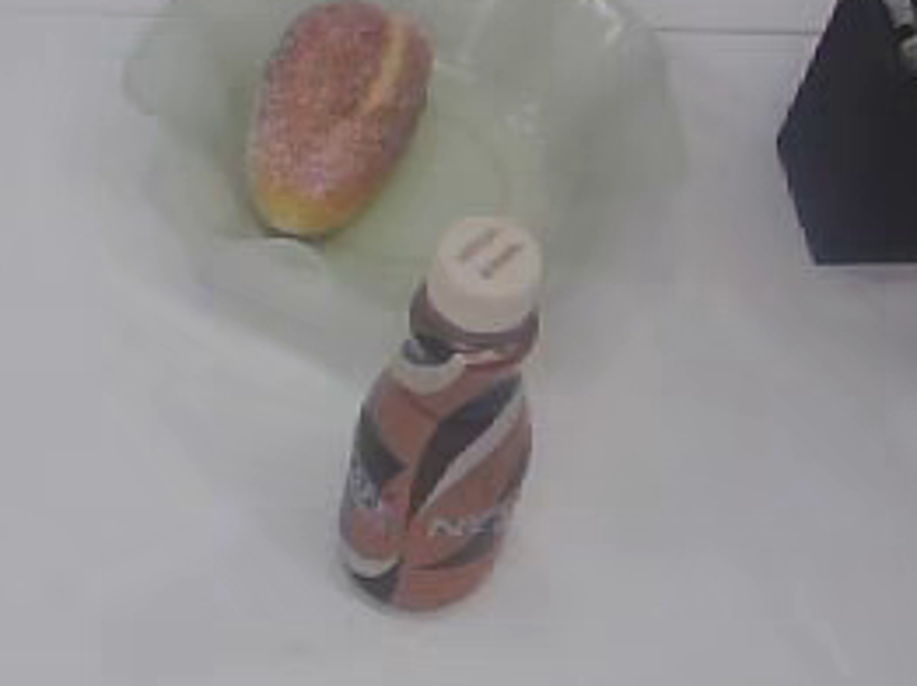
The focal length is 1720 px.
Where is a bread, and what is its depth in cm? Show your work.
Position in the image: (348, 75)
Endpoints: (295, 237), (372, 4)
Size in pixels = √((372 − 295)² + (237 − 4)²) = 245 px
Actual size ≈ 9.8 cm
Distance from the camera = focal length × actual size ÷ size in pixels = 1720 × 9.8 ÷ 245 = 68.8 cm
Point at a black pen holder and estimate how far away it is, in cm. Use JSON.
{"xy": [901, 155], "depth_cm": 66.6}
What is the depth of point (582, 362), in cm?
67.2
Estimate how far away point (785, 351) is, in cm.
68.9
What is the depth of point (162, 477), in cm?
61.6
